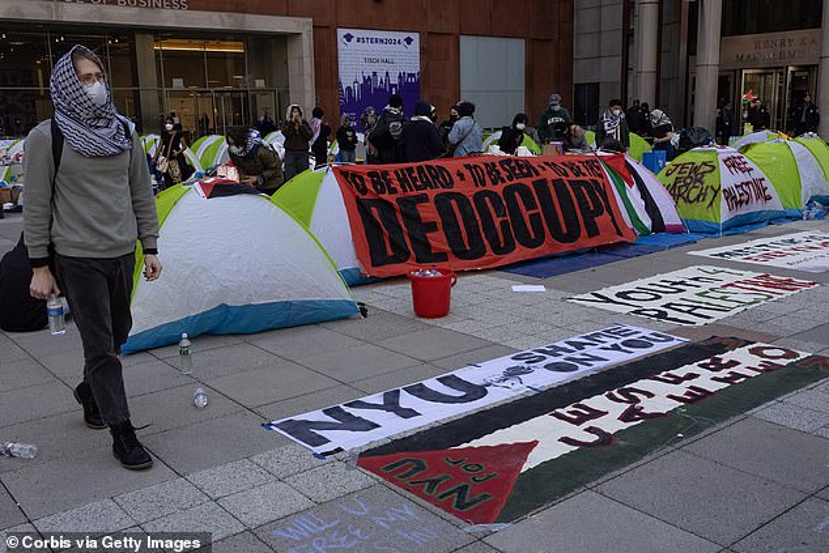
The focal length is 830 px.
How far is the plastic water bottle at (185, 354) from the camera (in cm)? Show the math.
Edge pixels: (183, 333), (186, 375)
Actual size ≈ 29.6 cm
Size in the image = √((186 - 183)² + (375 - 333)²) = 42 px
Depth = focal length · actual size / size in the image = 830 · 29.6 / 42 = 585.0 cm
